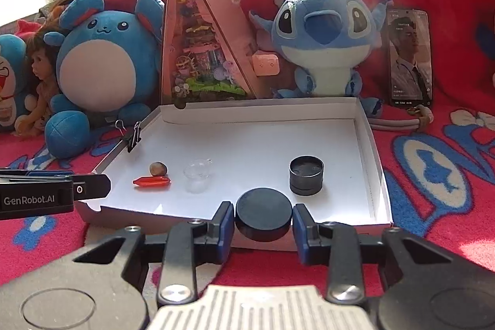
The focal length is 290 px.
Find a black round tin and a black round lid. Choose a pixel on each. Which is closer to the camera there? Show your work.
Black round tin: pixel (306, 175), depth ≈ 27.1 cm
Black round lid: pixel (264, 213), depth ≈ 12.5 cm
Depths: 12.5 < 27.1
Closer: black round lid
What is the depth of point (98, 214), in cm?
24.8
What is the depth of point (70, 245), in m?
0.240
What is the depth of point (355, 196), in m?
0.269
